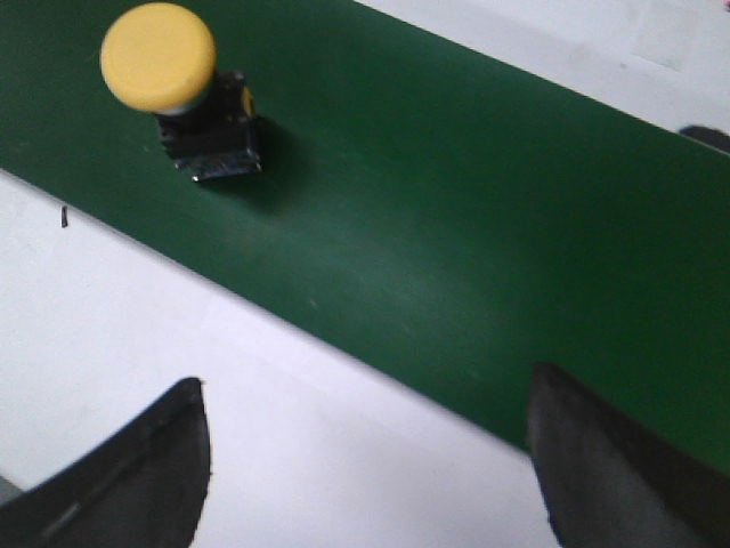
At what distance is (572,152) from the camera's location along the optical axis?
249 millimetres

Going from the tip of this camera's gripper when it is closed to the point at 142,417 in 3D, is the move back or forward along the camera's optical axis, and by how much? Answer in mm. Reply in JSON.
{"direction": "back", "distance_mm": 22}

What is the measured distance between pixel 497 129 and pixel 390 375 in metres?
0.119

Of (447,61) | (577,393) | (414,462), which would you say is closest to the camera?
(577,393)

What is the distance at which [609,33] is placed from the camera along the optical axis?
335 mm

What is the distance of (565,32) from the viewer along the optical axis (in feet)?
1.103

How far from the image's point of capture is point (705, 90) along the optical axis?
0.322 m

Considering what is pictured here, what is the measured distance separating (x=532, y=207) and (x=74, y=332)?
0.823 ft

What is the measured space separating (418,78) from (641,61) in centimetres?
15.5

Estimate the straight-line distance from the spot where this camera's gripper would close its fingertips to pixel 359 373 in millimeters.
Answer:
187

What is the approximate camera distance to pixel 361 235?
0.810 feet

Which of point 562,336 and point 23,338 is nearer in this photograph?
point 562,336

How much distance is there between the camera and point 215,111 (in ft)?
0.716

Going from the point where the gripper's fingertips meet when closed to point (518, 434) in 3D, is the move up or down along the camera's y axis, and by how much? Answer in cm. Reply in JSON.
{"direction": "down", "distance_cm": 3.7}

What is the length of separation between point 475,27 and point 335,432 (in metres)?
0.247

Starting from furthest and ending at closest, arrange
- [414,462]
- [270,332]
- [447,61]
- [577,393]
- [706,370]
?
1. [270,332]
2. [414,462]
3. [447,61]
4. [706,370]
5. [577,393]

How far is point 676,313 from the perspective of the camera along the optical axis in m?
0.231

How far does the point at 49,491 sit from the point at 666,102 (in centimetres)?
34.8

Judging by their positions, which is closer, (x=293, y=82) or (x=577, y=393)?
(x=577, y=393)

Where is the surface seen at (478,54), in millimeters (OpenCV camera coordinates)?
(55, -96, 262)

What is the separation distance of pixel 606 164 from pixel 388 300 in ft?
0.368

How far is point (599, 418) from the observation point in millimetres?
89

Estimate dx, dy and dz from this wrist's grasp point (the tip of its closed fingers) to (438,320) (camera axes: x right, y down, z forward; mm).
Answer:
(30, -7, 120)

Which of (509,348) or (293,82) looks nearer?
(509,348)

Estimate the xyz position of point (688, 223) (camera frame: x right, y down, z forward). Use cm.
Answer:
(13.8, -1.6, 23.9)

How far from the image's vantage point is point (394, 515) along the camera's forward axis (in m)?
0.285

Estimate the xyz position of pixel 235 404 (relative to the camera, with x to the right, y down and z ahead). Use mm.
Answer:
(-67, 77, 302)
